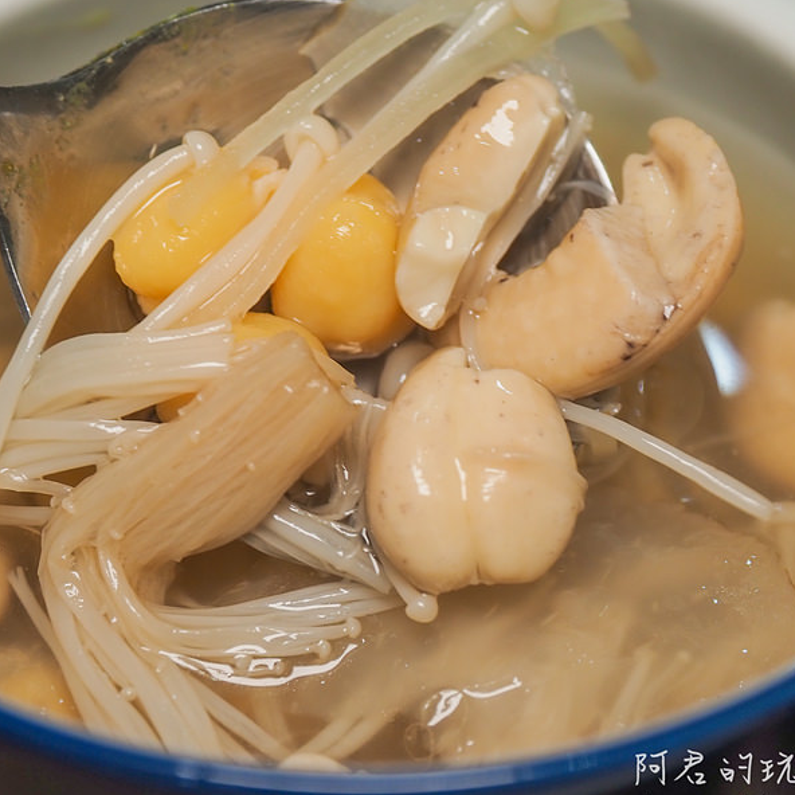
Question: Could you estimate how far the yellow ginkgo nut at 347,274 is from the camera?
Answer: 17.2 cm

